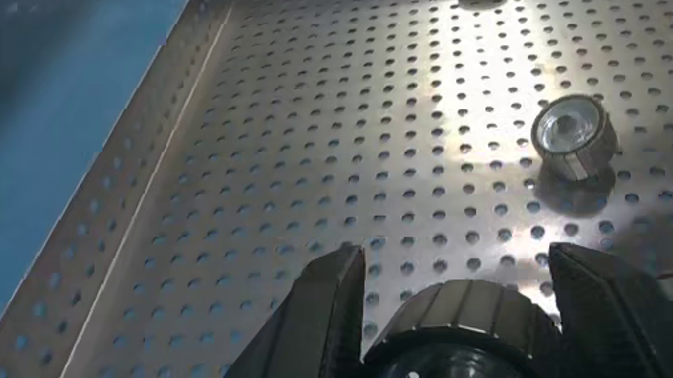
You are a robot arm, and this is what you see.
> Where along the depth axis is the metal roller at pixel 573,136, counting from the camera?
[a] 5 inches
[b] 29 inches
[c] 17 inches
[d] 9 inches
d
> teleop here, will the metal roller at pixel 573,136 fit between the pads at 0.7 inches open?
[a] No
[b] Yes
a
